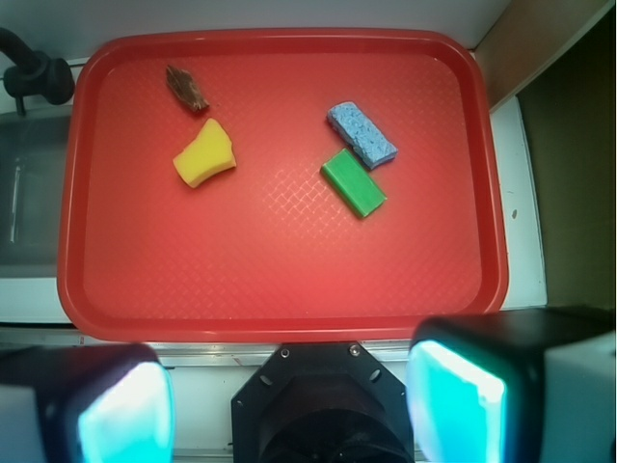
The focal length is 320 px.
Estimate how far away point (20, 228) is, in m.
0.305
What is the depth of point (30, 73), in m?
0.284
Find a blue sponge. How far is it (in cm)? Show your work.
Location: (362, 133)
Endpoints: (337, 105), (385, 162)
Apparent span = √((385 − 337)² + (162 − 105)²) = 75 px
True span ≈ 7.0 cm
Depth = focal length × true span ÷ apparent span = 320 × 7.0 ÷ 75 = 29.9 cm
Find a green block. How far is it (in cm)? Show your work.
Location: (354, 182)
Endpoints: (332, 158), (374, 209)
Apparent span = √((374 − 332)² + (209 − 158)²) = 66 px
True span ≈ 6.2 cm
Depth = focal length × true span ÷ apparent span = 320 × 6.2 ÷ 66 = 30.1 cm
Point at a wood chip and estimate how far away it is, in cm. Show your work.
Location: (188, 89)
Endpoints: (174, 95), (195, 82)
Apparent span = √((195 − 174)² + (95 − 82)²) = 25 px
True span ≈ 2.4 cm
Depth = focal length × true span ÷ apparent span = 320 × 2.4 ÷ 25 = 30.7 cm
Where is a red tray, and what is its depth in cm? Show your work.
Location: (281, 280)
Endpoints: (64, 192), (496, 179)
Apparent span = √((496 − 64)² + (192 − 179)²) = 432 px
True span ≈ 41.3 cm
Depth = focal length × true span ÷ apparent span = 320 × 41.3 ÷ 432 = 30.6 cm
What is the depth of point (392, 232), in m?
0.301
